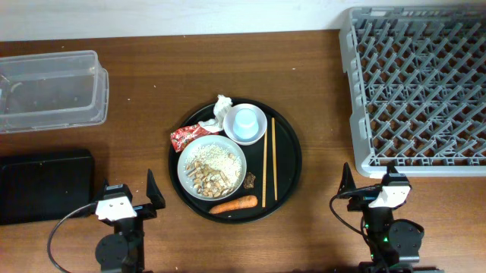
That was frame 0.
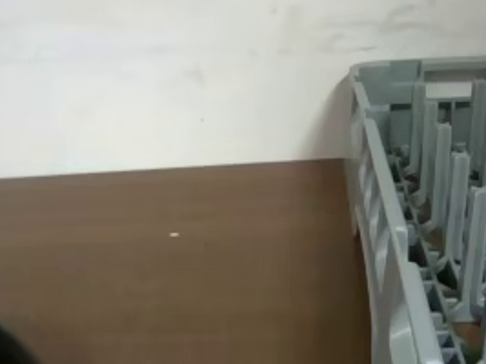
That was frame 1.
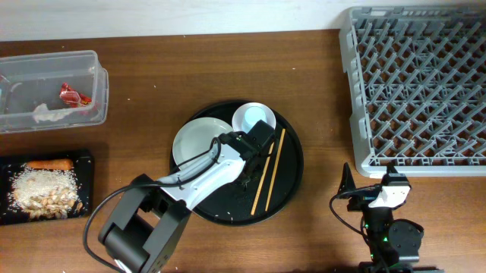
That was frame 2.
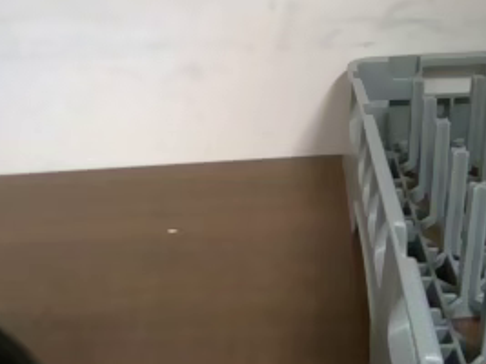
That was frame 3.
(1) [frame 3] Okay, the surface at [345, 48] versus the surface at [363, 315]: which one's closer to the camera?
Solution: The surface at [363, 315] is nearer the lens.
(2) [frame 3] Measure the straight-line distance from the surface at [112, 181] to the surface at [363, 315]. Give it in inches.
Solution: About 13.1 inches.
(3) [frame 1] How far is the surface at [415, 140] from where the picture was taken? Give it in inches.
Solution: Depth: 21.7 inches.
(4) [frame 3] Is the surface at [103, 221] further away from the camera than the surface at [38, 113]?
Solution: No.
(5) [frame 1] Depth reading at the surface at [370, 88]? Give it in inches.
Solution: Maybe 23.5 inches.
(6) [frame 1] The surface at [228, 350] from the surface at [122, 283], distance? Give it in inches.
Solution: About 4.7 inches, straight-line.
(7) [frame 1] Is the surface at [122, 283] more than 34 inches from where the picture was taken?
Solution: No.
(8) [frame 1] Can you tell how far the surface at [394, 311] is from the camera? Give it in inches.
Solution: Somewhere near 10.2 inches.
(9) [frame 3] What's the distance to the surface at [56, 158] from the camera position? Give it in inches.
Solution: Maybe 25.7 inches.
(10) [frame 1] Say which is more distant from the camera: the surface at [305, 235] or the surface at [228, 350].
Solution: The surface at [305, 235], I'd say.
